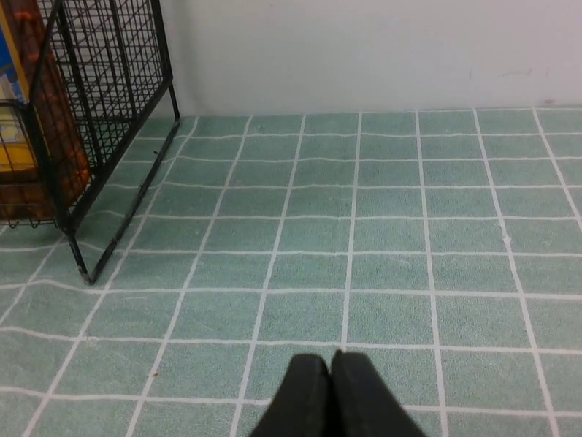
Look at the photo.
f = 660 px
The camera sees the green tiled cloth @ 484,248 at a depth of 404 millimetres.
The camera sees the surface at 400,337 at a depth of 345 millimetres.
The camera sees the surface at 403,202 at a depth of 451 millimetres.
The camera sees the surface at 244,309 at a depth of 371 millimetres.
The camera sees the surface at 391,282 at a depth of 382 millimetres.
